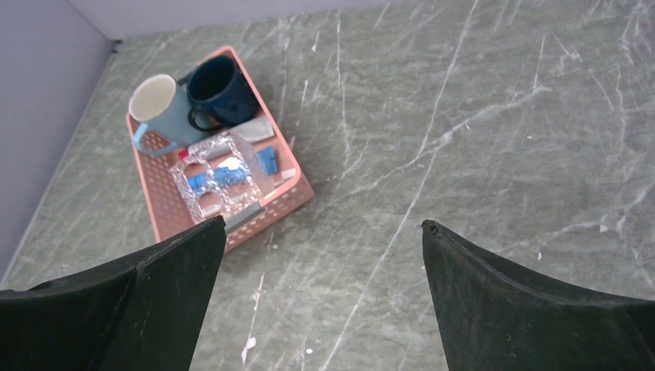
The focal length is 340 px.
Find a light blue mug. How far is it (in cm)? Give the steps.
Location: (160, 106)
Opposite edges: (139, 86), (178, 147)
Size in pixels = √((178 - 139)² + (147 - 86)²) = 72 px
True size ≈ 10.8 cm
Depth = focal length × true size / size in pixels = 340 × 10.8 / 72 = 51.0 cm
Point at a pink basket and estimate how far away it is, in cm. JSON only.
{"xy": [171, 220], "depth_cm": 47.2}
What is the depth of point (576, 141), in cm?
41.3
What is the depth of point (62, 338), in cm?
6.2
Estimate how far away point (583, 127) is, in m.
0.417
